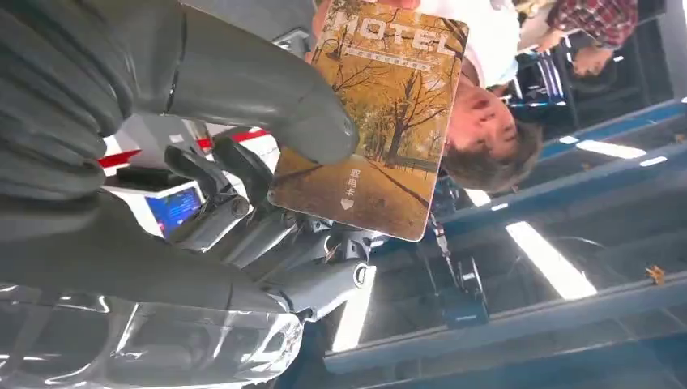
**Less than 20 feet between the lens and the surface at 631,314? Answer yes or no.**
Yes.

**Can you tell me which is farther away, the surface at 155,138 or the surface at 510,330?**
surface at 510,330

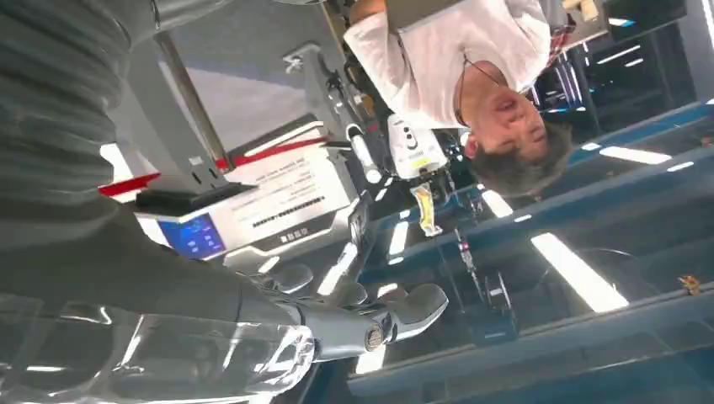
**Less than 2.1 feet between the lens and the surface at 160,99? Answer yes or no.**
No.

